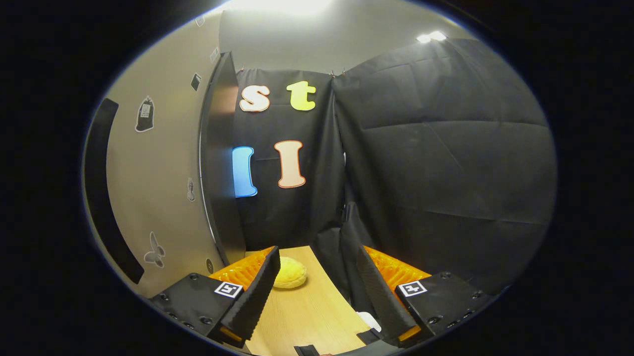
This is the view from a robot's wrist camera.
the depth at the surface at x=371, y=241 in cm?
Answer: The surface at x=371, y=241 sits about 72.9 centimeters away.
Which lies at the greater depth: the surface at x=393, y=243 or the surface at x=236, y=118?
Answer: the surface at x=236, y=118
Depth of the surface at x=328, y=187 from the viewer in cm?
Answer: Estimated at 86.8 centimeters.
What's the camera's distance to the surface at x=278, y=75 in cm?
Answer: Maybe 82.1 centimeters.
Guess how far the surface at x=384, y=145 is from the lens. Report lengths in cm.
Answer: Around 61.2 centimeters.
